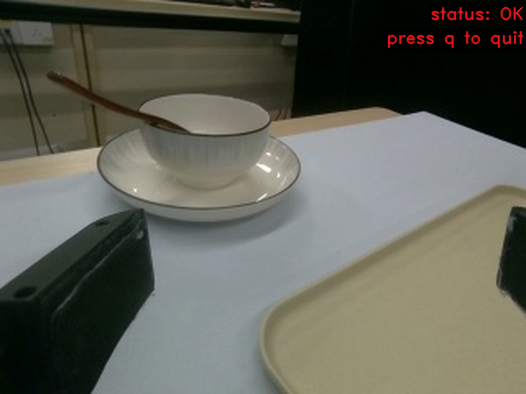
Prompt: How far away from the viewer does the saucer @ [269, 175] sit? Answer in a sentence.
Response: Relative to the camera, the saucer @ [269, 175] sits at a depth of 13.9 in.

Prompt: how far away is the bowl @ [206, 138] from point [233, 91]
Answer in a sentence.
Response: Going straight from point [233, 91] to the bowl @ [206, 138] covers 62.5 in.

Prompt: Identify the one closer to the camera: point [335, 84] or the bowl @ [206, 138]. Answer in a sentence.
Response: Of point [335, 84] and the bowl @ [206, 138], the camera is closer to the bowl @ [206, 138].

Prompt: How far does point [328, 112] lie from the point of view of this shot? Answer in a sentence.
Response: In this image, the depth of point [328, 112] is roughly 63.7 in.

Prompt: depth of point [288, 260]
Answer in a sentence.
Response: The camera sees point [288, 260] at a depth of 10.6 in.

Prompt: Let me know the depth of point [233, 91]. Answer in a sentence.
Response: In camera coordinates, point [233, 91] has a depth of 70.1 in.

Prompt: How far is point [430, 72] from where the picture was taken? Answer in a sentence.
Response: In camera coordinates, point [430, 72] has a depth of 52.3 in.

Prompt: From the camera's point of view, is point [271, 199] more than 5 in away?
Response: Yes

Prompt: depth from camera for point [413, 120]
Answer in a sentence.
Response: From where the picture was taken, point [413, 120] is about 24.4 in away.

